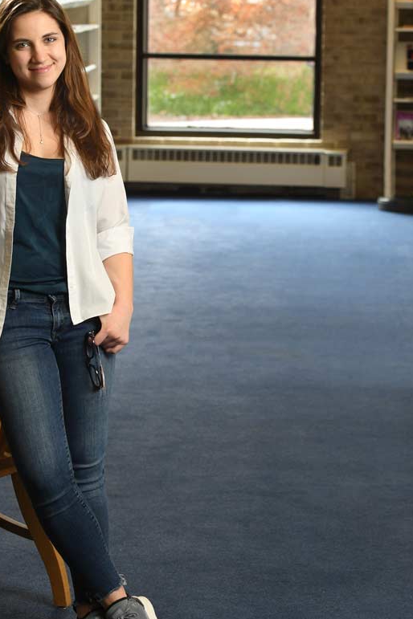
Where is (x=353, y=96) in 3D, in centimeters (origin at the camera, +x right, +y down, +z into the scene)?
(128, -185, 1063)

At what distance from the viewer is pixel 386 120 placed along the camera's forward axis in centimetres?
1030

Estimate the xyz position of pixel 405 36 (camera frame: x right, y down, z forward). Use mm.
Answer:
(1684, -2312, 10341)

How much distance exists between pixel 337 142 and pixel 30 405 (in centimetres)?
837

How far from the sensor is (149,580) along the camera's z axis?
337 cm

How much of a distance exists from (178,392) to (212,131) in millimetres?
6170

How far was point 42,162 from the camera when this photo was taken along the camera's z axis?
269 centimetres

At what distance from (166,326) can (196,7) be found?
5355 millimetres

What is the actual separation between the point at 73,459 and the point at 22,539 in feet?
3.14

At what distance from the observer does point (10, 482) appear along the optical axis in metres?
4.08

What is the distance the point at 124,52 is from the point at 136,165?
1.02m

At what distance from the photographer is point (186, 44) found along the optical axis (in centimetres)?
1090

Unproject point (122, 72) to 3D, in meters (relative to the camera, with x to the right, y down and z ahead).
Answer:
(-0.74, -2.09, 10.76)

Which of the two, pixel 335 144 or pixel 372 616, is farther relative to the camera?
pixel 335 144

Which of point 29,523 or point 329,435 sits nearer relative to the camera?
point 29,523

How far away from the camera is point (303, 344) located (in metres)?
5.89

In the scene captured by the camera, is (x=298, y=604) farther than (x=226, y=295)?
No

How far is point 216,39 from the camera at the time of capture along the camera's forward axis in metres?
10.9

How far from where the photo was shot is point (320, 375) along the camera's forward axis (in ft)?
17.7

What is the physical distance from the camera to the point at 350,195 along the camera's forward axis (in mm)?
10784

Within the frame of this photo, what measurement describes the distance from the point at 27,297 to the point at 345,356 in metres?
3.18

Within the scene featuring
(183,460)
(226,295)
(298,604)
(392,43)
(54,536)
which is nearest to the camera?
(54,536)

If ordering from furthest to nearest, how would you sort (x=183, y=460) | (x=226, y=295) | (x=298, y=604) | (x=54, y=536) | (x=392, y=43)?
1. (x=392, y=43)
2. (x=226, y=295)
3. (x=183, y=460)
4. (x=298, y=604)
5. (x=54, y=536)
